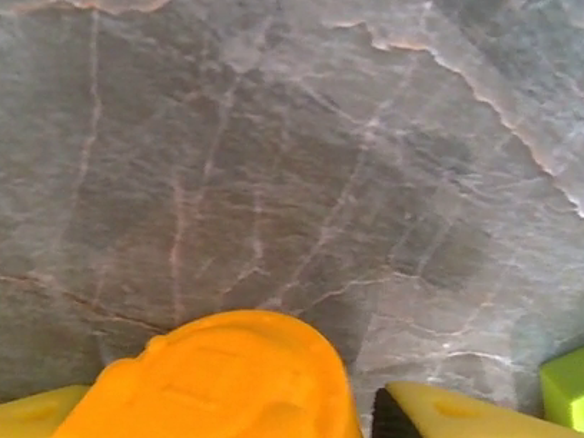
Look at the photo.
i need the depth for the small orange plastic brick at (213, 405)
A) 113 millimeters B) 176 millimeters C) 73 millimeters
C
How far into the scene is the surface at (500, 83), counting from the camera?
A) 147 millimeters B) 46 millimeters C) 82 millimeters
C
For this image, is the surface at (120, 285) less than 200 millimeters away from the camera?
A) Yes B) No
A
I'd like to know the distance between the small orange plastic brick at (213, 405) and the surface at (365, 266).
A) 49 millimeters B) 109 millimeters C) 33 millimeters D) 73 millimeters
C
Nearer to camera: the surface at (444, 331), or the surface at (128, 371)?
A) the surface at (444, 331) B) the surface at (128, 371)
B
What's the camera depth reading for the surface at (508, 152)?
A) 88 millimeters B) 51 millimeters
A
